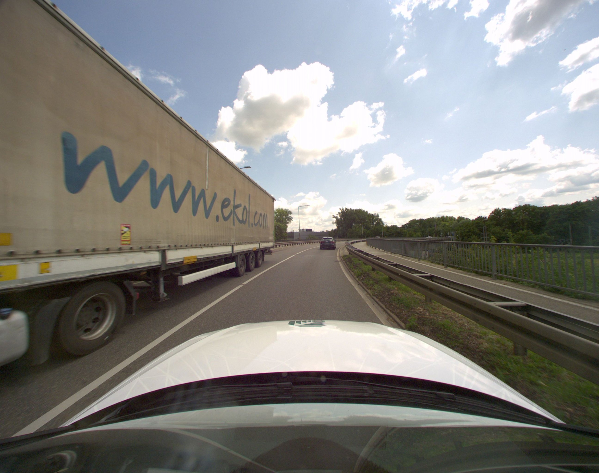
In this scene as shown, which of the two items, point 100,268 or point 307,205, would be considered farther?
point 307,205

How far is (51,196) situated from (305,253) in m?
18.8

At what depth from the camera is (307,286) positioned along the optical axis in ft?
23.6

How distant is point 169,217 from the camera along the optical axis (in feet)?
14.5

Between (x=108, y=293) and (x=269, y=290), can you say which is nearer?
(x=108, y=293)

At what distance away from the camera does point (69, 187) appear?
2.68 metres

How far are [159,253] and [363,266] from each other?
7.46 meters

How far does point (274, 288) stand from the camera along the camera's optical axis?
6.83 metres

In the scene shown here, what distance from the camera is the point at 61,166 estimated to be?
8.56 ft

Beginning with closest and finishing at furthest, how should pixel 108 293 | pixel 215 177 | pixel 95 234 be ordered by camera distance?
pixel 95 234 < pixel 108 293 < pixel 215 177

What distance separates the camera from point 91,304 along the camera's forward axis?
9.49 ft

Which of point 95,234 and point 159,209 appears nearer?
point 95,234

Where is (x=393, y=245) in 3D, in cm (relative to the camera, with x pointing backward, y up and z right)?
(-1517, -70, 609)

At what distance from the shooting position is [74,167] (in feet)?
9.00

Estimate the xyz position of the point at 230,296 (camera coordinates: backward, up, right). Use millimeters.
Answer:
(-6071, -1631, -1977)

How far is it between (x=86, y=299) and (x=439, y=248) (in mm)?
10287

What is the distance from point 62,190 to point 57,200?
13cm

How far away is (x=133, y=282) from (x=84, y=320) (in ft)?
2.76

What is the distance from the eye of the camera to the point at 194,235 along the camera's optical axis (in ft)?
17.4

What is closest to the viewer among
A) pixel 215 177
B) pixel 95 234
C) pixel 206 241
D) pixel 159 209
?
pixel 95 234

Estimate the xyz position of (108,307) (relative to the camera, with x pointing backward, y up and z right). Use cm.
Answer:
(-323, -103, -282)

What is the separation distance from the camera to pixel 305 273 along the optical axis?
31.4ft

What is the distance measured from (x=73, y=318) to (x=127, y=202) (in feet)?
5.51
